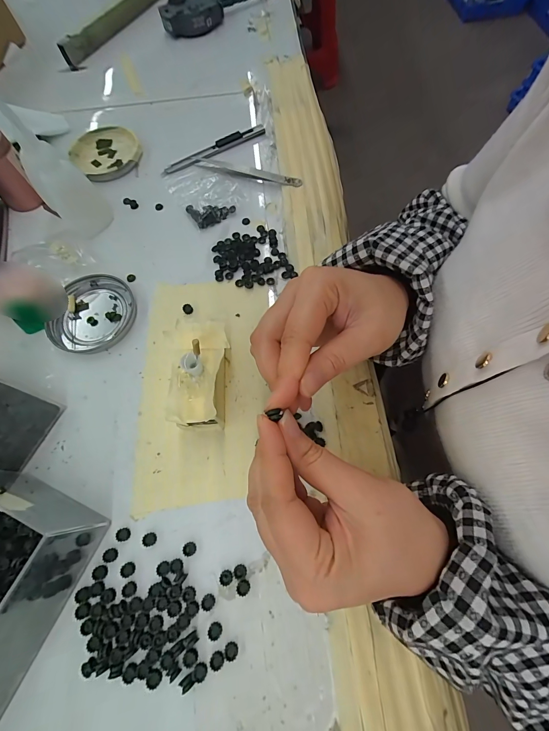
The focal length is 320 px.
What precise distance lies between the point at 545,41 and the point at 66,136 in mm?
2522

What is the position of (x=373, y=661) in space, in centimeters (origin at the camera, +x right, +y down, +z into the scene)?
(6.0, 18.0, 19.7)

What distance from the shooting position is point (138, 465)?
0.252 meters

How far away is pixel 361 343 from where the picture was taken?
0.610 ft

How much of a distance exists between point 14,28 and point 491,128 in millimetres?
2215

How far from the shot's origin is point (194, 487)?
0.802 ft

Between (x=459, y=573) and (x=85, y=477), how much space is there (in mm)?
253

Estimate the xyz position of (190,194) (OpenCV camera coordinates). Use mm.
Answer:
(-92, -189, 349)

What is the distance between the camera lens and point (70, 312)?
301 mm

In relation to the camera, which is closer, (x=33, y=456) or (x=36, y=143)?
(x=33, y=456)

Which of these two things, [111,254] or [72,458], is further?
[111,254]

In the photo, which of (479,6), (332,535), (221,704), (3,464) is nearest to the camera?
(332,535)

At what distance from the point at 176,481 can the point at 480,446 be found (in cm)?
20.9

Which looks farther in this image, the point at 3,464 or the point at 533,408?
the point at 3,464

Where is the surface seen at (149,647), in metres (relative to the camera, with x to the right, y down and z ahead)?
(-0.079, 0.179, 0.208)

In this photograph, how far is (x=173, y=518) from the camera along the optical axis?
9.36 inches

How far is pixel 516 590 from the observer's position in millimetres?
162

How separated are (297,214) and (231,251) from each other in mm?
80

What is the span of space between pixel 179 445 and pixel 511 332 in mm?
234

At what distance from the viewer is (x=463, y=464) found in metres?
0.201

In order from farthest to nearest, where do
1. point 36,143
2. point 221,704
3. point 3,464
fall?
point 36,143 → point 3,464 → point 221,704

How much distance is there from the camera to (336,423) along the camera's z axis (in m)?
0.255

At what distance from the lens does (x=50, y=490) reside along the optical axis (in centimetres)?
24.8
